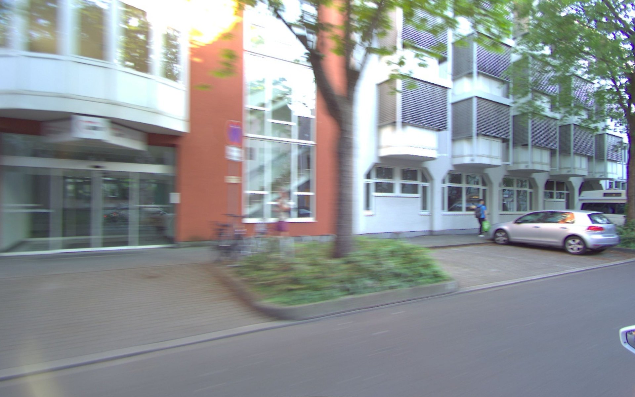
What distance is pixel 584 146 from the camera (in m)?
20.9

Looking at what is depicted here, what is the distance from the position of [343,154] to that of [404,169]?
9.73 m

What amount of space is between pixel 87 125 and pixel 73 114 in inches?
22.5

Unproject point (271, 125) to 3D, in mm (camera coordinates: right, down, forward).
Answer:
(-1994, -2998, 13425)

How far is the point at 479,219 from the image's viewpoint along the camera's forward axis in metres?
15.2

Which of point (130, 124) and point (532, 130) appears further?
point (532, 130)

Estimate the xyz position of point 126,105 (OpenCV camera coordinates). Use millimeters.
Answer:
(-4825, -2285, 8139)

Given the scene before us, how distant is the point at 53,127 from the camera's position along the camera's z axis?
8.20 m

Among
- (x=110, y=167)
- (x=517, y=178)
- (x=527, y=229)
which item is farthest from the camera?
(x=517, y=178)

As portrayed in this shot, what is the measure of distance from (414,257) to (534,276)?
3.29 meters

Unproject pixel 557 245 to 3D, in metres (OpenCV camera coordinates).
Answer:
(9.04, 1.64, 12.42)

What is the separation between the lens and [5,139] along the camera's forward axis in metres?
9.13

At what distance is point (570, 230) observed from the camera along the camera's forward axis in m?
11.2

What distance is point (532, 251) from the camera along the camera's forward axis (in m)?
11.0

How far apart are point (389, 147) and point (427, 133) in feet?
6.11

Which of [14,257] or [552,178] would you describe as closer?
[14,257]

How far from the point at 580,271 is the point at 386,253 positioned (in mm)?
5423

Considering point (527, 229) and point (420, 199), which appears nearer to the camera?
point (527, 229)

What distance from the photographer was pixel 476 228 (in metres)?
15.5

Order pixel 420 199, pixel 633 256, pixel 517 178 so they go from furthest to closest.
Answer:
pixel 517 178
pixel 420 199
pixel 633 256

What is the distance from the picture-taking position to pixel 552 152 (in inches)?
808

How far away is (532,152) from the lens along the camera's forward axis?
700 inches

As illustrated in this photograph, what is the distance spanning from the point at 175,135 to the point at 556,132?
71.6ft
